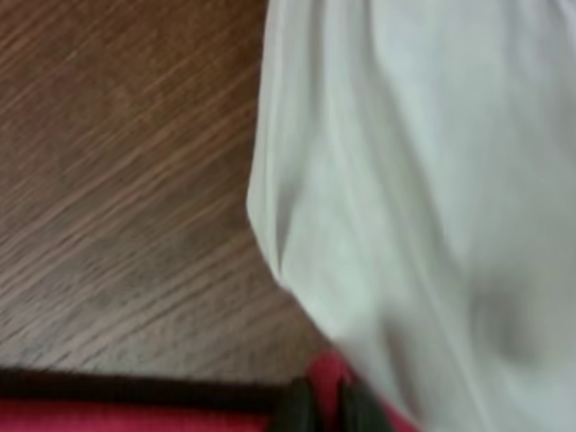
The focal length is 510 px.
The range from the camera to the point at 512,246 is 0.09 m.
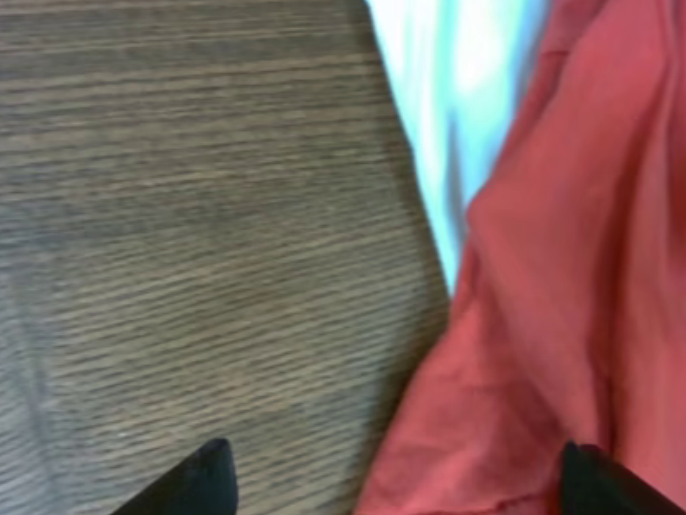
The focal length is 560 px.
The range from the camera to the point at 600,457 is 0.08 m.
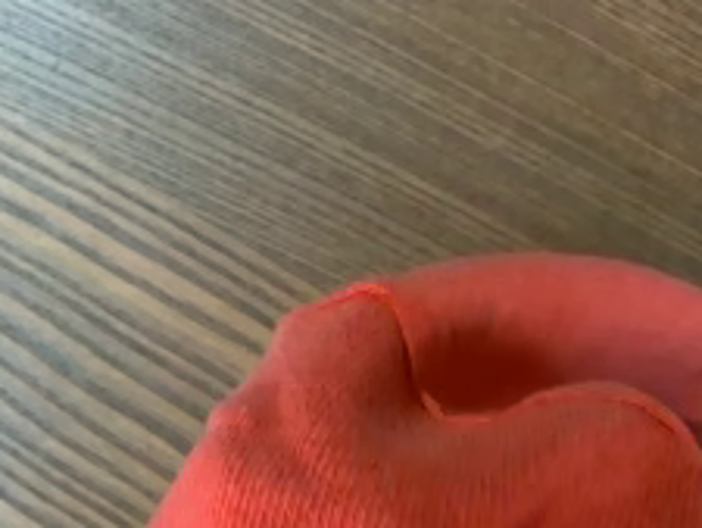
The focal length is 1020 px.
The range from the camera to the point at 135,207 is 0.26 m.
